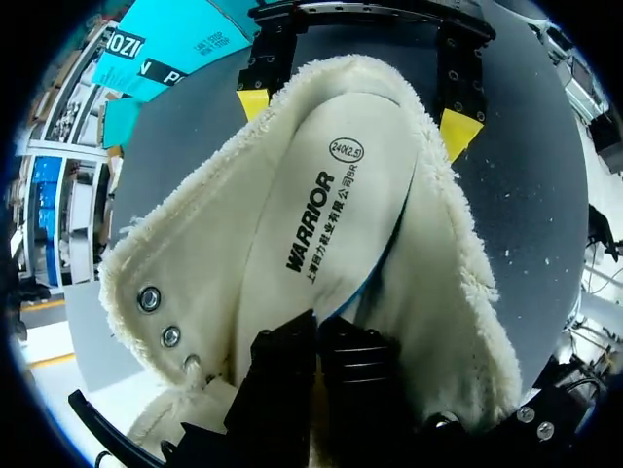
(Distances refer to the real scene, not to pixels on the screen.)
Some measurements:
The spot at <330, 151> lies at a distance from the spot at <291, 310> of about 7.6 cm.
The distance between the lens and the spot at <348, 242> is 8.8 cm.
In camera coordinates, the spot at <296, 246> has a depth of 9.2 cm.
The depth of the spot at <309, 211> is 9.0 cm.
